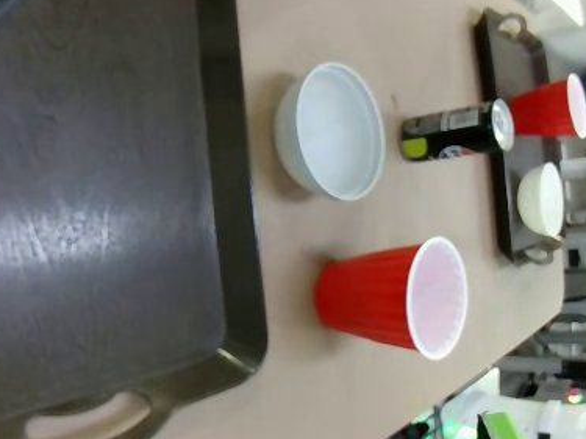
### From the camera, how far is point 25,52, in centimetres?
30.9 centimetres.

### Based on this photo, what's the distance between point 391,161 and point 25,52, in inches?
15.4 inches.

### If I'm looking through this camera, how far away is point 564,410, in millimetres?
879 millimetres.

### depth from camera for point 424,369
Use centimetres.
63.3 centimetres.

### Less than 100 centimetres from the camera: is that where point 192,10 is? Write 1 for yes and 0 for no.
1

